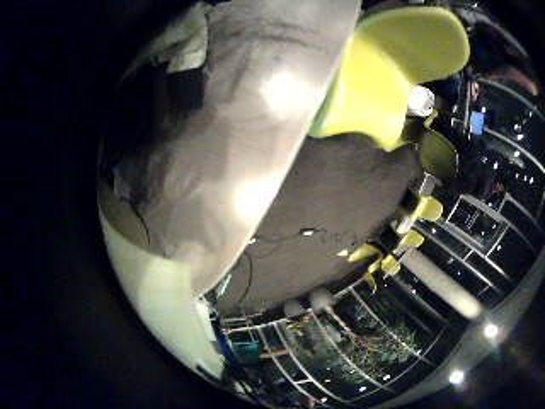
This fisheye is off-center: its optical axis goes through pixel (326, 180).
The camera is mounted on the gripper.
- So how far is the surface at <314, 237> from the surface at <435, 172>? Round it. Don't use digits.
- One hundred forty-one centimetres
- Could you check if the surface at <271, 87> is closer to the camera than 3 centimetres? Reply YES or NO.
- NO
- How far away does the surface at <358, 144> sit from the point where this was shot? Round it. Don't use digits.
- One hundred sixteen centimetres
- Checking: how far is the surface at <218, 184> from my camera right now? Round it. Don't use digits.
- Seven centimetres
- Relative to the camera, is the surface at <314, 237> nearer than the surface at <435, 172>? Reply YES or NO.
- NO
